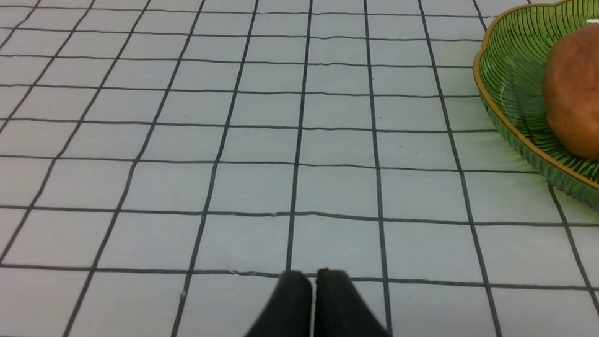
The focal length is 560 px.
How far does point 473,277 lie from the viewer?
268mm

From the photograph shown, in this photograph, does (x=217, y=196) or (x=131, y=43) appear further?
(x=131, y=43)

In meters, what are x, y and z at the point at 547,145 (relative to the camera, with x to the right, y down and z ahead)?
(0.148, -0.014, 0.333)

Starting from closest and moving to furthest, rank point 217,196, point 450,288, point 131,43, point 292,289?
point 292,289
point 450,288
point 217,196
point 131,43

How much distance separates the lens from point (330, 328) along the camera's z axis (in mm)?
91

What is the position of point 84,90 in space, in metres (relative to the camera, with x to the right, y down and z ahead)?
(-0.143, -0.052, 0.374)

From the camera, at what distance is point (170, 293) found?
25.9 centimetres

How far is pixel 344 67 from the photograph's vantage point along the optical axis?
398 mm

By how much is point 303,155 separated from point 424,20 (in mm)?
191

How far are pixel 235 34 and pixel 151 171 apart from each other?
15.7 centimetres

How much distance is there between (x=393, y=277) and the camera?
0.267m

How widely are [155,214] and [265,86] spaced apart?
0.421 feet

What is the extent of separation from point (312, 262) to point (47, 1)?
1.119 feet

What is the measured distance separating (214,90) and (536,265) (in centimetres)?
22.4

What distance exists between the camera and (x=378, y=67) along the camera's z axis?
399 mm

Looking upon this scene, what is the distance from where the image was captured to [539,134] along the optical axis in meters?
0.340

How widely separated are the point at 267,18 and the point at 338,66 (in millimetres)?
86

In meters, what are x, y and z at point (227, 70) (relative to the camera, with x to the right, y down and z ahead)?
(-0.050, -0.069, 0.393)

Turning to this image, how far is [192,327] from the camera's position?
246 mm

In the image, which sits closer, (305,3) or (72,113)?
(72,113)

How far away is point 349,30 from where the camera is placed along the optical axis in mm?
436

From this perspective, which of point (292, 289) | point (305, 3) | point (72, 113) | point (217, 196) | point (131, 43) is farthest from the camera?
point (305, 3)

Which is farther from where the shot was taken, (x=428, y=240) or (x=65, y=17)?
(x=65, y=17)
